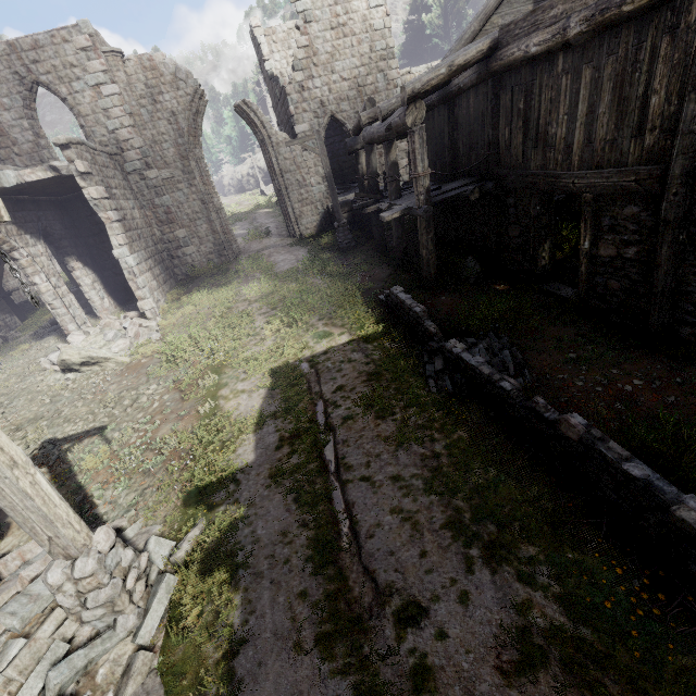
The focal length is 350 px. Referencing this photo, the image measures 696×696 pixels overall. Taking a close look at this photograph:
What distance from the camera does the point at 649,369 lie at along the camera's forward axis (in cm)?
576

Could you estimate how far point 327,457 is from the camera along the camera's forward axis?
5.75m

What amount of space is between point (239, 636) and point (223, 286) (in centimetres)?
1341

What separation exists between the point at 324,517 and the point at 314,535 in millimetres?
336

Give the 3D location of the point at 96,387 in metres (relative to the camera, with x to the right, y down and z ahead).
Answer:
(-7.45, 1.18, 10.30)

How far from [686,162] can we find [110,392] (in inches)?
517

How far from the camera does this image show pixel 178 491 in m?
6.05

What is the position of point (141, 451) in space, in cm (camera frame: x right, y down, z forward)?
(-425, 214, 718)

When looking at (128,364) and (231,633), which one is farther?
(128,364)

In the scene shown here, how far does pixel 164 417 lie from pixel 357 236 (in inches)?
495

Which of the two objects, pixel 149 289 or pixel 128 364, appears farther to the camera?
pixel 149 289

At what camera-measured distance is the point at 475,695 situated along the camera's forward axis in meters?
2.99

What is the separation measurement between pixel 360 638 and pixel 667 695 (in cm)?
254

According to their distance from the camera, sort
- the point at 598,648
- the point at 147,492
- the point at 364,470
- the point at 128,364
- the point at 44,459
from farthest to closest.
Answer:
the point at 128,364 → the point at 44,459 → the point at 147,492 → the point at 364,470 → the point at 598,648

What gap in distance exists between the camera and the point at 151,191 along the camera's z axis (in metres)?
16.8

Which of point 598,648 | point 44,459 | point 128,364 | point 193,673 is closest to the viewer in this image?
point 598,648

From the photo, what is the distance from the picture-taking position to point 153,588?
445 centimetres

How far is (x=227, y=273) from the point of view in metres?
17.1

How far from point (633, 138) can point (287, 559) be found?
8.29 m

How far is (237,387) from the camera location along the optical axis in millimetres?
8211

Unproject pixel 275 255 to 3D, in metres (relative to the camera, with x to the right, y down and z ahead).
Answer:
(-3.67, -4.72, 17.67)

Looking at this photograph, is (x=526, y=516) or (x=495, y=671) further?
(x=526, y=516)

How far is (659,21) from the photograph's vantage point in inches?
195
